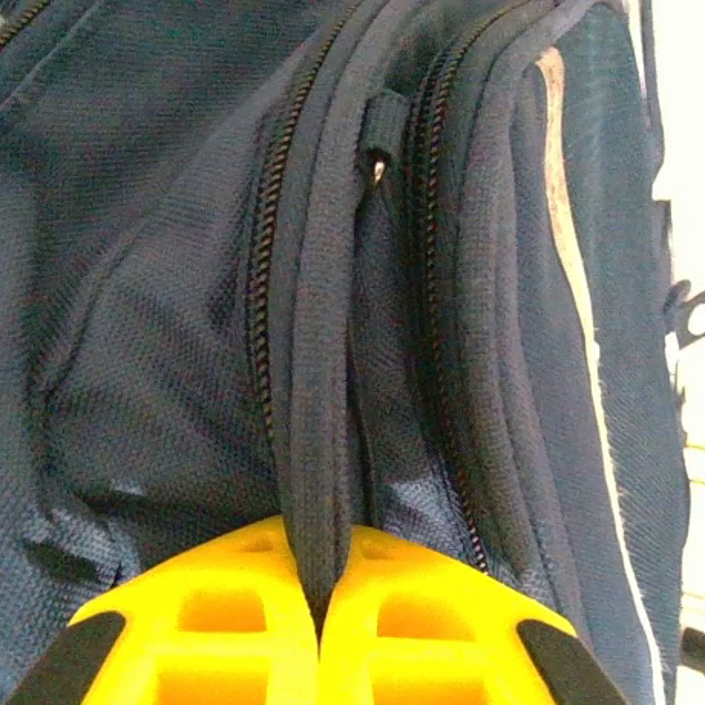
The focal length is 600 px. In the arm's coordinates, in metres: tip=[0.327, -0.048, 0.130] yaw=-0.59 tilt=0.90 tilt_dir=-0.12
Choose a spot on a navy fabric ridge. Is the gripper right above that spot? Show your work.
Navy fabric ridge: pixel (318, 368)
Where the gripper would land: (319, 552)
Gap right in the image ≈ -0.013 m
Gap up in the image ≈ 0.031 m
Image right, in the arm's axes = (cos(yaw), sin(yaw)) = (cos(-0.59), sin(-0.59)) = (0.831, -0.556)
Image up, in the arm's axes = (-sin(yaw), cos(yaw)) = (0.556, 0.831)
Move = gap right × image right + gap up × image up = -0.013 × (0.831, -0.556) + 0.031 × (0.556, 0.831) = (0.006, 0.033) m
Goal = tip + move = (0.327, -0.048) + (0.006, 0.033) = (0.333, -0.015) m
Distance to move = √(0.006² + 0.033²) = 0.034 m
Lined up (within 0.02 m)? 0.034 ≥ 0.02, so no
